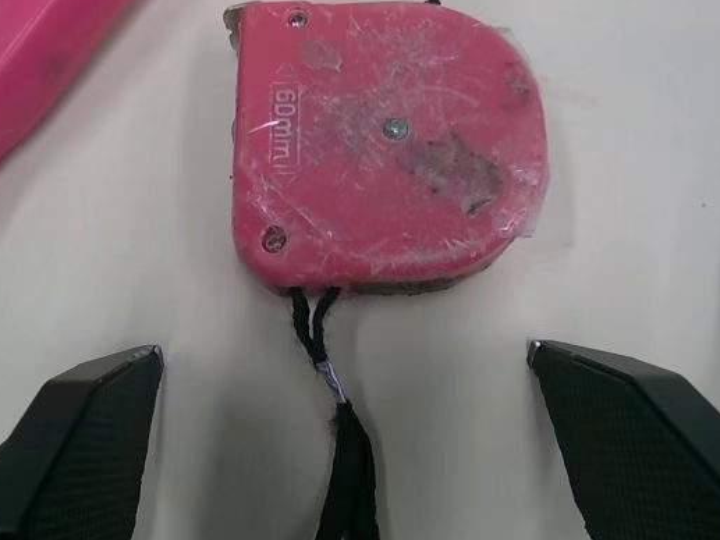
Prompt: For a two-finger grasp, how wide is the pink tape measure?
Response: 0.053 m

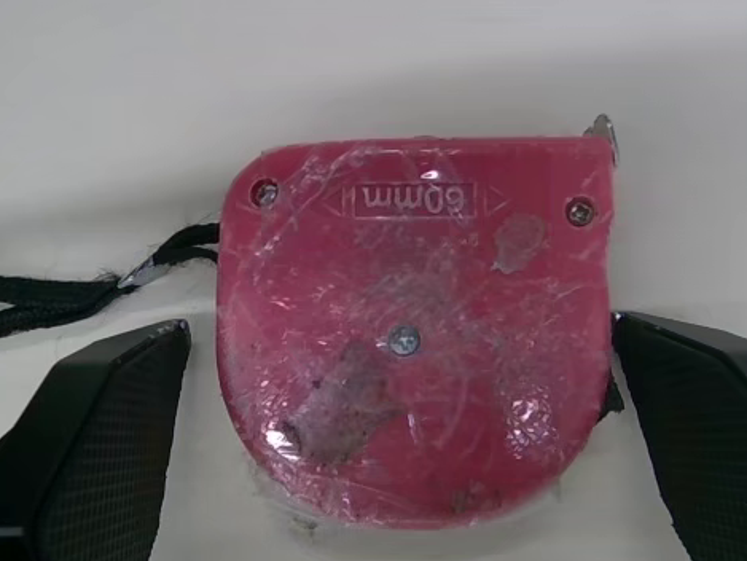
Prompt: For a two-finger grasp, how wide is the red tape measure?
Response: 0.056 m

